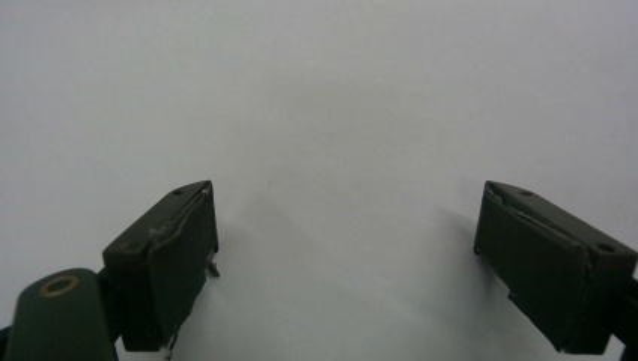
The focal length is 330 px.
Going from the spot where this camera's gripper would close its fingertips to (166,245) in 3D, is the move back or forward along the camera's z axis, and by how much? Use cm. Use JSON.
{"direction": "back", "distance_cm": 4.9}

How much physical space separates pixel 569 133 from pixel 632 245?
4.7 centimetres

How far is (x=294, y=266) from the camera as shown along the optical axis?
104mm

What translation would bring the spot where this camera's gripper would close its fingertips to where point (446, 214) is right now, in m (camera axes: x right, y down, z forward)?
(0.036, 0.005, 0.002)

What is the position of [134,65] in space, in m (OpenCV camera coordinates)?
(-0.081, -0.051, 0.143)

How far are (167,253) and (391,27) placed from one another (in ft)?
0.471

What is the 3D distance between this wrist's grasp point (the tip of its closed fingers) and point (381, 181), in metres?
0.017

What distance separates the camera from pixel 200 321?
9.6 centimetres

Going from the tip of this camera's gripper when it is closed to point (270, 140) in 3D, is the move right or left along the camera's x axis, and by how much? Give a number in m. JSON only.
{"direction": "left", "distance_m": 0.027}

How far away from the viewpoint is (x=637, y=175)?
0.126 meters

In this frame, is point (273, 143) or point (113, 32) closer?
point (273, 143)

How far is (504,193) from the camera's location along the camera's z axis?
3.29 inches

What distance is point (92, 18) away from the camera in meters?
0.159

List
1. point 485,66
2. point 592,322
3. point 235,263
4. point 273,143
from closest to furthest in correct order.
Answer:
point 592,322 < point 235,263 < point 273,143 < point 485,66

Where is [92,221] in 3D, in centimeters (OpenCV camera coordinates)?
(-7.5, 1.4, 10.8)

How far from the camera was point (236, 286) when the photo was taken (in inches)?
3.95

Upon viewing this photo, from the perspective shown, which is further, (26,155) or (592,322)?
(26,155)

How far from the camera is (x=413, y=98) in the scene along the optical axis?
0.451 ft

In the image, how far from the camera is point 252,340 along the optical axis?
9.4 centimetres

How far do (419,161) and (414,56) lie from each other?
0.056 metres

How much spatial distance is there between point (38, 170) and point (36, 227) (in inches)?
0.93

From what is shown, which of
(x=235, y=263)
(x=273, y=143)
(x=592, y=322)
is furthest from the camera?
(x=273, y=143)

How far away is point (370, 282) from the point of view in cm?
10.3

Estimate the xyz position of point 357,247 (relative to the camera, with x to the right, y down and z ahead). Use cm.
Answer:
(1.3, 2.2, 10.8)

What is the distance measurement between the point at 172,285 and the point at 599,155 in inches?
6.21

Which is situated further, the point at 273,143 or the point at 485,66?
the point at 485,66
